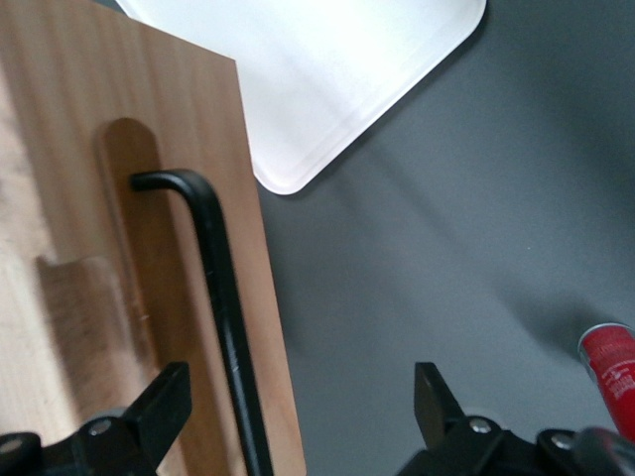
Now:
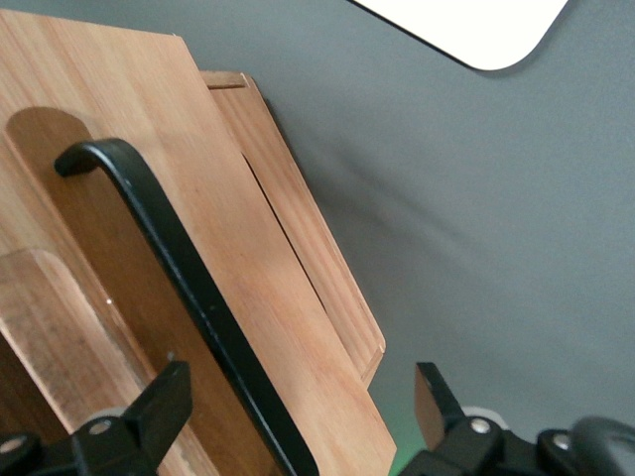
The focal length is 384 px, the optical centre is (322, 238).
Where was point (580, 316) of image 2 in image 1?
[301, 380]
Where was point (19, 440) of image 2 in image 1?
on the gripper
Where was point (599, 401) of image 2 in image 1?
[303, 443]
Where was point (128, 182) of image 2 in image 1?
moved
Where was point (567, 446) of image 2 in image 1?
on the gripper
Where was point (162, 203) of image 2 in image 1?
moved
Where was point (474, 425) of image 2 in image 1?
on the gripper
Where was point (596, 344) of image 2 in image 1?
[307, 402]
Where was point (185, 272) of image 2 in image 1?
moved
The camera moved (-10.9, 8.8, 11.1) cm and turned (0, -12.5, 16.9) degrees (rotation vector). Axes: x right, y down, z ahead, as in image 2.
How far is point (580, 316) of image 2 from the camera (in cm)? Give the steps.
Same point in image 1: (301, 380)
Lens distortion: small
With the camera's turn undone = (301, 380) rotated by (0, 12.5, -16.9) degrees = (428, 371)
Parallax in x = 428 - 580 = -152 px
Pixels from centre = 428 - 322 = 106 px
Depth = (focal length * move right - pixels from centre * move ahead) / parallax = (384 * (-10.9) - 106 * 11.1) / (-152) = (-4185.6 - 1176.6) / (-152) = -5362.2 / (-152) = 35.3 cm
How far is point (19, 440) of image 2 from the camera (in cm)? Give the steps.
Same point in image 1: it moves with the camera, so can't triangulate
Estimated depth ~ 9.3 cm
